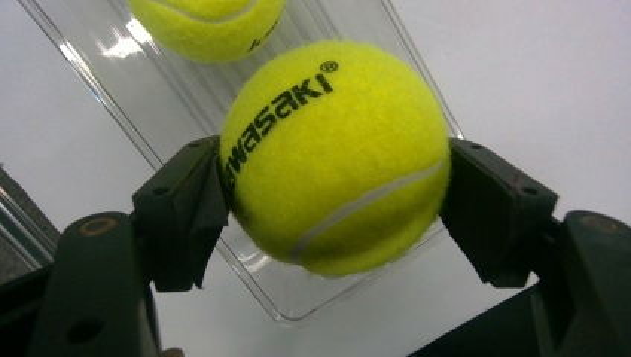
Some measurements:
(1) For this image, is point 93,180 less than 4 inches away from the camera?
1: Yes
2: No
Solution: 2
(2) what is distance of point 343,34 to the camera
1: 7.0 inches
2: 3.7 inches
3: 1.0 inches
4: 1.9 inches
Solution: 1
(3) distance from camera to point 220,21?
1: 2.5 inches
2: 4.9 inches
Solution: 2
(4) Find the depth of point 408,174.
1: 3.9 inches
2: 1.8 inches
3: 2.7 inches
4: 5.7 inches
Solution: 3
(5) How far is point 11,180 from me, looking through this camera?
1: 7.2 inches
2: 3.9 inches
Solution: 1
